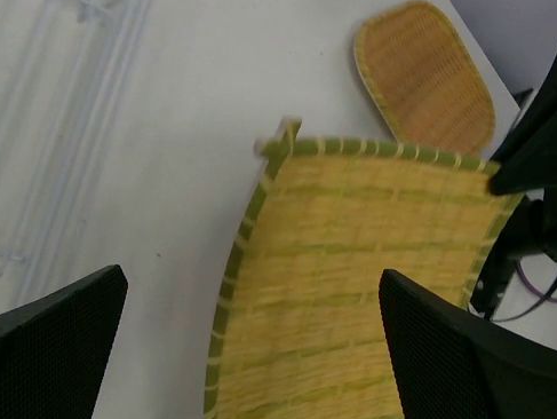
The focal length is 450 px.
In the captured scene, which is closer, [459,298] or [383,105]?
[459,298]

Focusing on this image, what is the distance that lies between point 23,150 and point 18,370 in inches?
9.97

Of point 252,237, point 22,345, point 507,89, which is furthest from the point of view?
point 507,89

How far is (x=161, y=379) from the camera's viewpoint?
1.022 feet

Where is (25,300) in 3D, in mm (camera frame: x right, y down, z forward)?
(-161, 58, 277)

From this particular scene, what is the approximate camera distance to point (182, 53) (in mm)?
384

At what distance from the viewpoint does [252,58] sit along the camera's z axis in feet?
1.389

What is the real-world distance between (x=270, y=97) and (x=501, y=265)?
0.331 metres

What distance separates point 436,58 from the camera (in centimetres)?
56.0

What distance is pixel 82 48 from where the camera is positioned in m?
0.337

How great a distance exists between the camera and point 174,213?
346mm

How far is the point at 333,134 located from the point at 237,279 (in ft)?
0.921

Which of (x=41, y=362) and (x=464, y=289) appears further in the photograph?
(x=464, y=289)

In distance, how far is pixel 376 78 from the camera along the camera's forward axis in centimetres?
49.1

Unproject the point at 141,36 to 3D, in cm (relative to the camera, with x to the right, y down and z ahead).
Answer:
(-11.2, -14.2, 36.6)

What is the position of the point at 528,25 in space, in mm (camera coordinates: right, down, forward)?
(353, -258, 641)

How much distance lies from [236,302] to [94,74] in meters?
0.225

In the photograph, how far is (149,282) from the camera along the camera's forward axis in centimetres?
32.3

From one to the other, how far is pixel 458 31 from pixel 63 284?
0.600m

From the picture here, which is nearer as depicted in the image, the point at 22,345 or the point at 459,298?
the point at 22,345

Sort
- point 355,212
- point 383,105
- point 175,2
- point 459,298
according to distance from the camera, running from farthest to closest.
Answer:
point 383,105, point 175,2, point 459,298, point 355,212

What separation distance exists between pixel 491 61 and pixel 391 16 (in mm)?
262

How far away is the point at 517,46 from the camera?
66.6 centimetres
